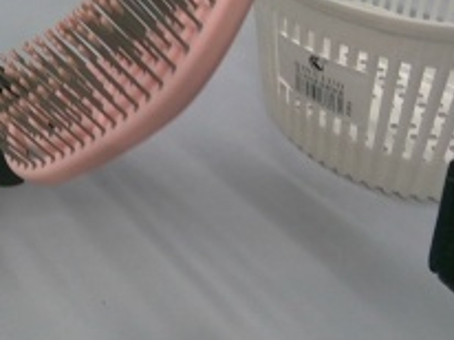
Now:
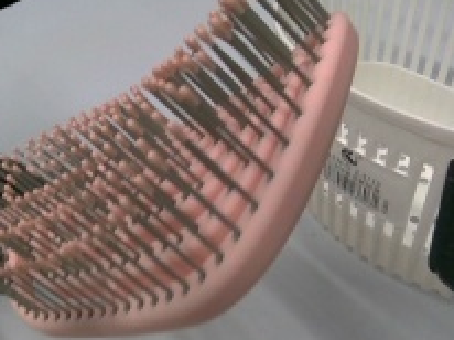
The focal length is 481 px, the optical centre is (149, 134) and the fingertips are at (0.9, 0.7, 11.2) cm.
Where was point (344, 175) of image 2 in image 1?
[313, 84]
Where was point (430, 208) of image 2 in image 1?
[387, 104]
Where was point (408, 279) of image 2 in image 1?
[372, 184]
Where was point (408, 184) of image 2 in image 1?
[367, 80]
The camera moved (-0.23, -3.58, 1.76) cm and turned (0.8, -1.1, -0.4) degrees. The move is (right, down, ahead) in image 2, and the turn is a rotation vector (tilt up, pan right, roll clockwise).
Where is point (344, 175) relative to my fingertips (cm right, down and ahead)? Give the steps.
Match in image 1: (313, 84)
Lens distortion: small
With the camera's turn undone = (313, 84) rotated by (-0.8, 1.1, 0.4) degrees = (323, 92)
Shift in y = 92 - 175 = -83 px
Pixels from centre = 92 - 134 = -42 px
Depth = (focal length · move down - pixels from centre · move ahead) / shift = (481 · (-3.58) - (-42) · 1.76) / (-83) = (-1721.98 - (-73.92)) / (-83) = -1648.06 / (-83) = 19.9 cm
Right of the camera = (x - centre x) · depth / focal length = (344 - 149) · 19.9 / 481 = 8.1 cm
Down from the camera = (y - centre y) · depth / focal length = (175 - 134) · 19.9 / 481 = 1.7 cm
From the fingertips = (right, down, depth) - fingertips = (8.1, 1.7, 19.9) - (0.9, 0.7, 11.2) = (7.2, 1.0, 8.7) cm
Between the fingers? no
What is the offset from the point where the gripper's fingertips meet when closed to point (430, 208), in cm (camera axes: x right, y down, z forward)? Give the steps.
Match in image 1: (387, 104)
Lens distortion: small
With the camera's turn undone = (387, 104) rotated by (-0.8, 1.1, 0.4) degrees = (399, 112)
Shift in y = 112 - 208 = -96 px
Pixels from centre = 112 - 134 = -22 px
Depth = (focal length · move down - pixels from centre · move ahead) / shift = (481 · (-3.58) - (-22) · 1.76) / (-96) = (-1721.98 - (-38.72)) / (-96) = -1683.26 / (-96) = 17.5 cm
Right of the camera = (x - centre x) · depth / focal length = (430 - 149) · 17.5 / 481 = 10.2 cm
Down from the camera = (y - centre y) · depth / focal length = (208 - 134) · 17.5 / 481 = 2.7 cm
From the fingertips = (right, down, depth) - fingertips = (10.2, 2.7, 17.5) - (0.9, 0.7, 11.2) = (9.3, 2.0, 6.3) cm
Between the fingers? no
